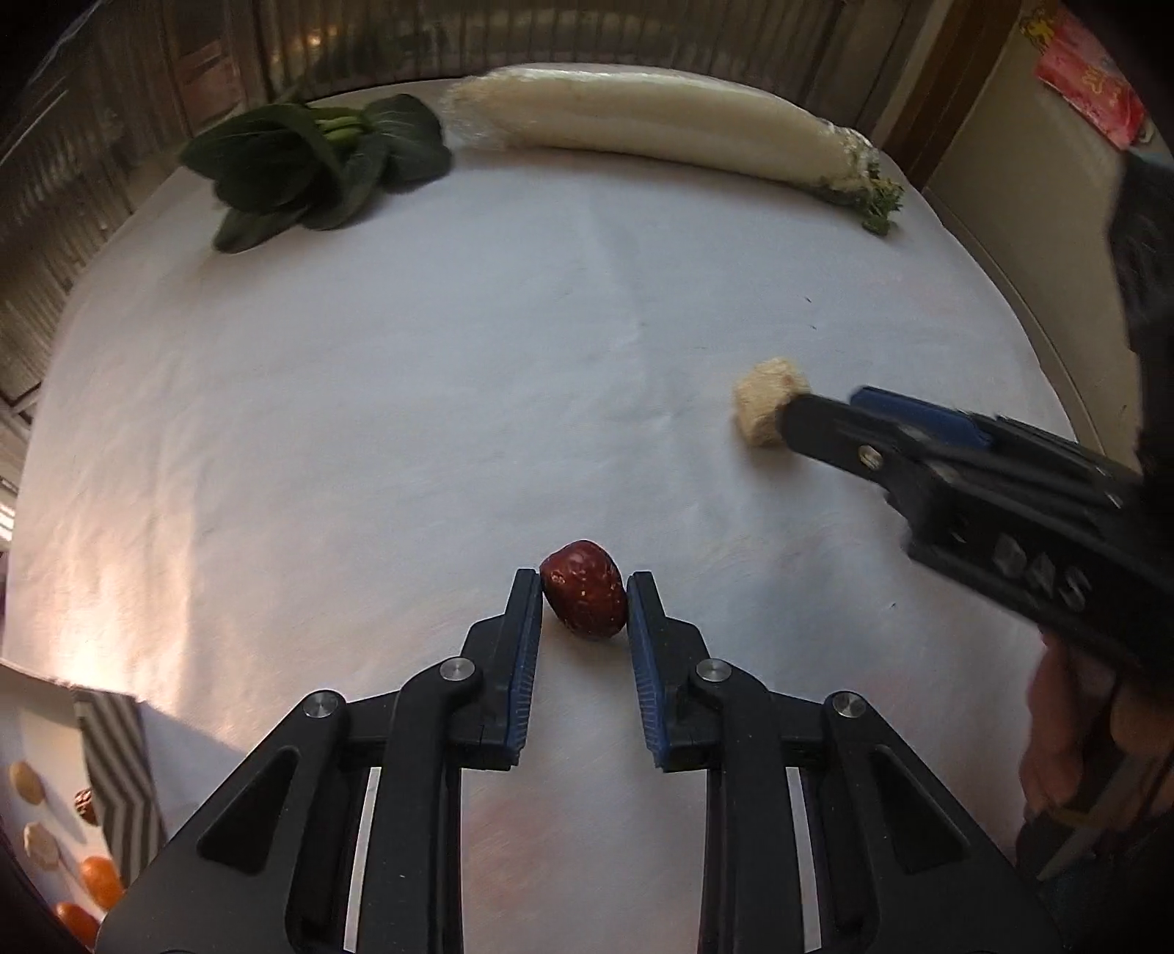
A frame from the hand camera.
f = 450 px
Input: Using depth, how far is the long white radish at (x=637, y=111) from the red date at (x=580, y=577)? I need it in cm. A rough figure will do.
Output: ~27 cm
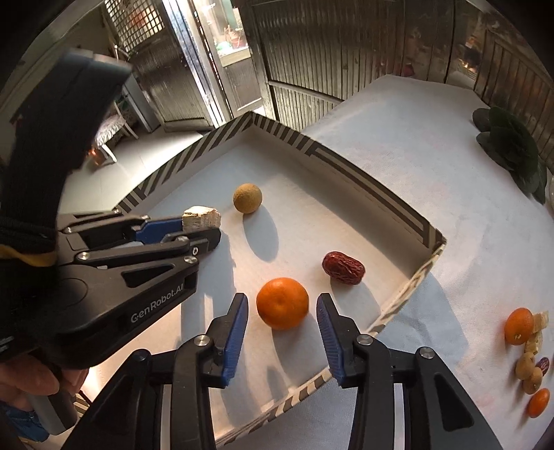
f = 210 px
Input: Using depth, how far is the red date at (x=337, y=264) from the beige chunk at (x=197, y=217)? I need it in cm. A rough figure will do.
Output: ~11 cm
